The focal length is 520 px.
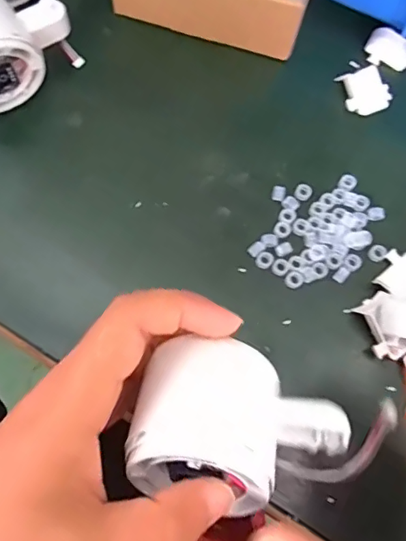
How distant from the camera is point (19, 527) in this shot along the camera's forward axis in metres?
0.183

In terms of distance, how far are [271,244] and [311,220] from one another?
3.1 cm

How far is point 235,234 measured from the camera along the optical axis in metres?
0.308

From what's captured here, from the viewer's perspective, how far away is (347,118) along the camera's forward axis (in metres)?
0.331

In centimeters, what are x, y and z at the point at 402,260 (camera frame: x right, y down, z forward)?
(11.4, -0.7, 30.2)

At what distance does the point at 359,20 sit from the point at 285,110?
97mm

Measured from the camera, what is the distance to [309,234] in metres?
0.308

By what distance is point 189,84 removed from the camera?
0.338 meters

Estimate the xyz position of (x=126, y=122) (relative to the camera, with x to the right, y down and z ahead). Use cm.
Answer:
(-5.0, -9.7, 32.7)

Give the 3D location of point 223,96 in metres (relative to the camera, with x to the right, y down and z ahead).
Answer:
(0.014, -0.117, 0.335)

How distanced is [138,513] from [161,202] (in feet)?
0.576

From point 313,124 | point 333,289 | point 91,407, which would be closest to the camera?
point 91,407

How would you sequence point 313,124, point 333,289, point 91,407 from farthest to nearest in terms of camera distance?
point 313,124 > point 333,289 > point 91,407

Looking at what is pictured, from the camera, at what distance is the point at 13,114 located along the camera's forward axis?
31.9 cm

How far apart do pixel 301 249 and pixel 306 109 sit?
0.322 feet

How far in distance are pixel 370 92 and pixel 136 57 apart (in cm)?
16.0

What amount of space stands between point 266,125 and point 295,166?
35mm

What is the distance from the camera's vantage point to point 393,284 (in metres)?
0.299

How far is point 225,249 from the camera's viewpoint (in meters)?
0.306

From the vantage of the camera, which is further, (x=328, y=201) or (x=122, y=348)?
(x=328, y=201)

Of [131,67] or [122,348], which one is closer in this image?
[122,348]

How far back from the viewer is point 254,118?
33.1 centimetres

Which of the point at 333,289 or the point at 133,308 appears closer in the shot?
the point at 133,308
